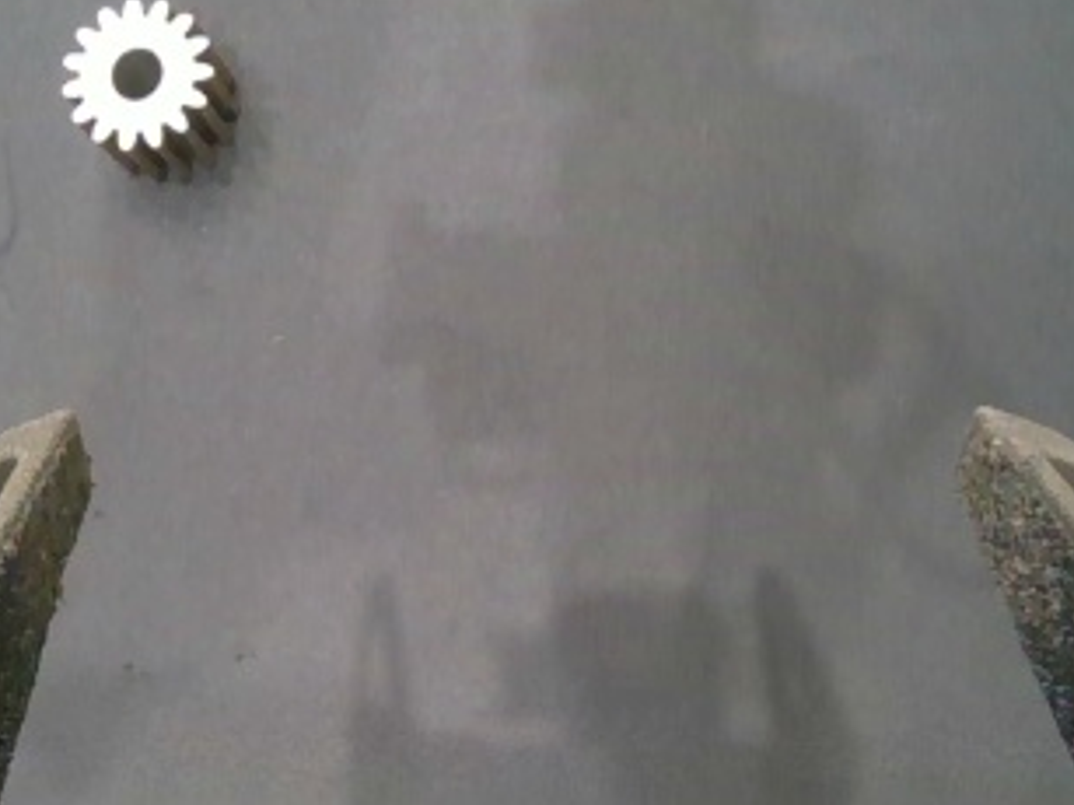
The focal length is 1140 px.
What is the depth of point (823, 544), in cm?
29.8
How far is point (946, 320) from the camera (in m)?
0.297
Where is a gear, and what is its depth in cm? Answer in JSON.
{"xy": [148, 89], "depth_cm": 31.5}
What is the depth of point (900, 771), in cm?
29.2
